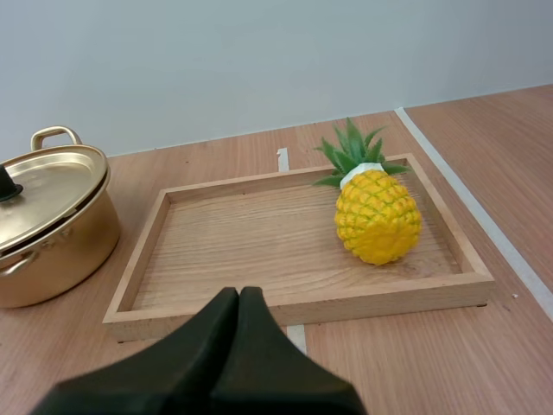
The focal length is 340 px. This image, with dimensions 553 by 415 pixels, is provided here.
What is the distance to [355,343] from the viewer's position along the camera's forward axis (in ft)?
0.703

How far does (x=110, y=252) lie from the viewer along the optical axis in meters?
0.321

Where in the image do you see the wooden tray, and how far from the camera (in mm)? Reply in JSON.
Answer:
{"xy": [294, 303], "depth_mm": 218}

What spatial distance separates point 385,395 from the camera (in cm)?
18.7

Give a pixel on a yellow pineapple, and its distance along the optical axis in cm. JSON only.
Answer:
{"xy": [378, 216], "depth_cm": 21.5}

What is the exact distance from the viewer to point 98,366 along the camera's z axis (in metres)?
0.233

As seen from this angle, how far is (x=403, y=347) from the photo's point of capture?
207mm

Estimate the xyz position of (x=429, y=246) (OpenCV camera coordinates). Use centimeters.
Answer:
(11.5, 2.8, 25.6)

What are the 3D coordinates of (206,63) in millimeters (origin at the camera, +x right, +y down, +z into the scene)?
(-91, -184, 417)

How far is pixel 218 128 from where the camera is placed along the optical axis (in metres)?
0.474

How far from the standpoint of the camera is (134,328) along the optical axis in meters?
0.236

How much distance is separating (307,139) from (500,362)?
1.040 feet

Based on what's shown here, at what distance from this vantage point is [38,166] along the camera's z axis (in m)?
0.350

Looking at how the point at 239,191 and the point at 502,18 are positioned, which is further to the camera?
the point at 502,18

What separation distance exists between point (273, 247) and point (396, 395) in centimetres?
14.0

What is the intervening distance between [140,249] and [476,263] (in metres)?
0.258

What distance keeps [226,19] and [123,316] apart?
0.336m

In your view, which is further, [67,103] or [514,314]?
[67,103]

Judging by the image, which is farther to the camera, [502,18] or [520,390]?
[502,18]
